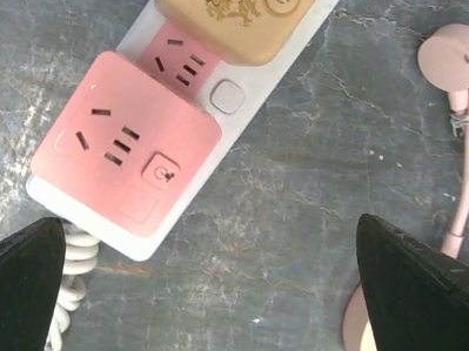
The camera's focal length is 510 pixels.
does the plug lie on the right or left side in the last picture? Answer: left
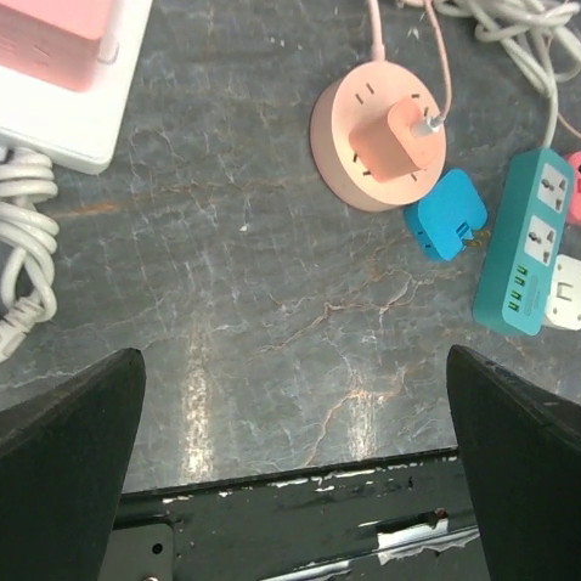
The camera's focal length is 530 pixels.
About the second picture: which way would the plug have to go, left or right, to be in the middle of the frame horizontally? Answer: left
